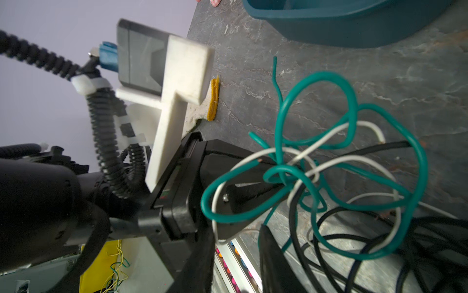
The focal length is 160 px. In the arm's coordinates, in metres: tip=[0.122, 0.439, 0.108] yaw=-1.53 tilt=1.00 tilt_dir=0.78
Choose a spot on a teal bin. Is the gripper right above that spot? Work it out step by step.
Teal bin: at (351, 23)
Going straight down, the gripper lands at: (305, 210)
Offset right in the picture: about 0.063 m
Offset up in the picture: about 0.119 m
Picture right, in the arm's axes = (cos(yaw), sin(yaw)) = (cos(-1.53), sin(-1.53)) = (0.041, -0.999)
Picture up, in the arm's axes = (-sin(yaw), cos(yaw)) = (0.999, 0.041)
Move = offset right * picture right + offset up * picture up = 0.063 * (0.041, -0.999) + 0.119 * (0.999, 0.041) = (0.121, -0.058) m
New position = tip + move = (0.122, 0.439) + (0.121, -0.058) = (0.243, 0.381) m
Length of the move = sqrt(0.121^2 + (-0.058)^2) = 0.134 m
Lined up (within 0.02 m)? 0.134 >= 0.02, so no
